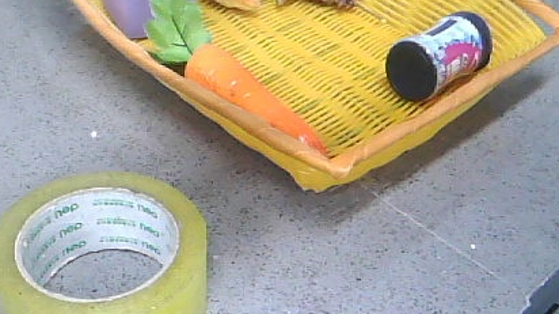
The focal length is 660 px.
Question: Looking at the picture, what's the actual width of the small can @ x=425, y=60?
Answer: 4.0 centimeters

Question: Figure out the length of the small can @ x=425, y=60.
Answer: 8.8 centimeters

